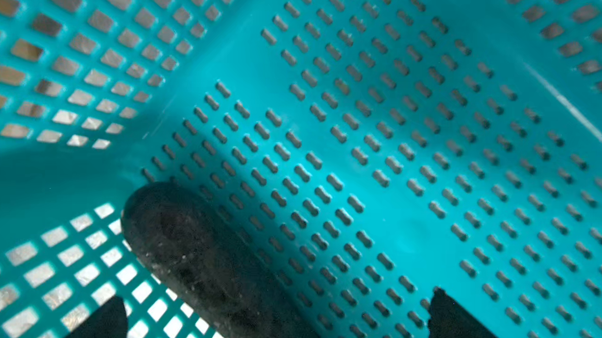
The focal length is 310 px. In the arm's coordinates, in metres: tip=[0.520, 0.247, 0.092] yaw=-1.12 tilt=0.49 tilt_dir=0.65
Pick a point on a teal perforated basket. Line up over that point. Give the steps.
Teal perforated basket: pixel (424, 65)
Spot straight below the gripper: (290, 239)
Error right in the image ≈ 0.069 m
Error up in the image ≈ 0.085 m
Image right, in the arm's axes = (cos(yaw), sin(yaw)) = (cos(-1.12), sin(-1.12)) = (0.436, -0.900)
Image up, in the arm's axes = (-sin(yaw), cos(yaw)) = (0.900, 0.436)
Move = error right * image right + error up * image up = 0.069 * (0.436, -0.900) + 0.085 * (0.900, 0.436) = (0.107, -0.025) m
New position = tip + move = (0.520, 0.247) + (0.107, -0.025) = (0.627, 0.222) m
Length of the move = sqrt(0.107^2 + (-0.025)^2) = 0.110 m
Lined up before the move (within 0.02 m)? 0.110 >= 0.02, so no
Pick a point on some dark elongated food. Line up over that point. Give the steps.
Dark elongated food: pixel (182, 241)
Spot straight below the gripper: (290, 239)
Error right in the image ≈ -0.046 m
Error up in the image ≈ 0.009 m
Image right, in the arm's axes = (cos(yaw), sin(yaw)) = (cos(-1.12), sin(-1.12)) = (0.436, -0.900)
Image up, in the arm's axes = (-sin(yaw), cos(yaw)) = (0.900, 0.436)
Move = error right * image right + error up * image up = -0.046 * (0.436, -0.900) + 0.009 * (0.900, 0.436) = (-0.012, 0.045) m
New position = tip + move = (0.520, 0.247) + (-0.012, 0.045) = (0.508, 0.292) m
Length of the move = sqrt((-0.012)^2 + 0.045^2) = 0.047 m
Lined up before the move (within 0.02 m)? 0.047 >= 0.02, so no
